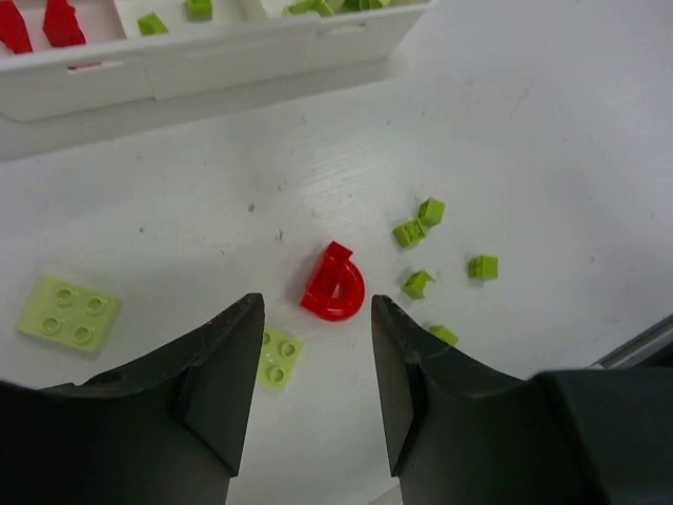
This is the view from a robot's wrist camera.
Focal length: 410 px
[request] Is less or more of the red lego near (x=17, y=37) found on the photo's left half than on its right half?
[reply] More.
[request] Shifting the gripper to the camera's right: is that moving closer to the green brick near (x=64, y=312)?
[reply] No.
